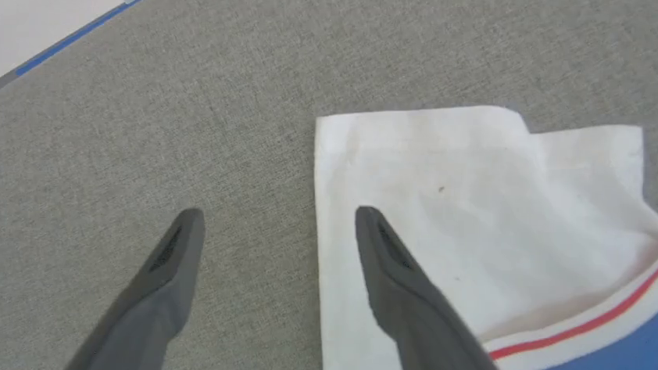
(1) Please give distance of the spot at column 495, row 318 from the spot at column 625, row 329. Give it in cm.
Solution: 4.9
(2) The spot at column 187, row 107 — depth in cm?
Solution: 16.8
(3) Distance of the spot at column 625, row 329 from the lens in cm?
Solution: 16.1
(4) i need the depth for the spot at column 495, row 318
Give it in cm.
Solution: 16.0
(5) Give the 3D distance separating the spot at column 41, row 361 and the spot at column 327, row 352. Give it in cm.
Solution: 13.8
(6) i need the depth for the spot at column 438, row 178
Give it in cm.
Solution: 16.3
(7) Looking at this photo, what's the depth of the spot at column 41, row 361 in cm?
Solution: 16.0
